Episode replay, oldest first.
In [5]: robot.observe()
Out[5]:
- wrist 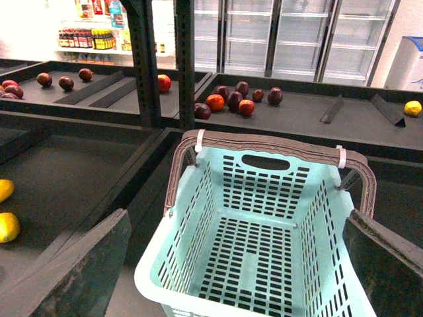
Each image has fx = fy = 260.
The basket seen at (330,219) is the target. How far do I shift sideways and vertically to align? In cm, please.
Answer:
18.9 right and 23.1 down
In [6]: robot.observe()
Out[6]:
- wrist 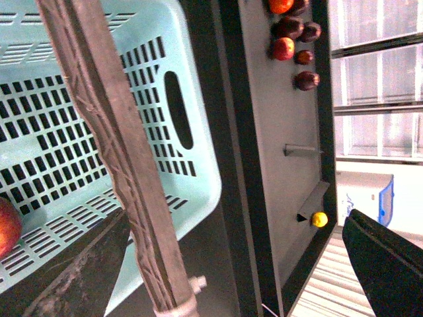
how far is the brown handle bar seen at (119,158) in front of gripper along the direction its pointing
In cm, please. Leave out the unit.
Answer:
4.6
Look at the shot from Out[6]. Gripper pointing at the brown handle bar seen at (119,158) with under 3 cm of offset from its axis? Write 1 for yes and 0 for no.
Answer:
0
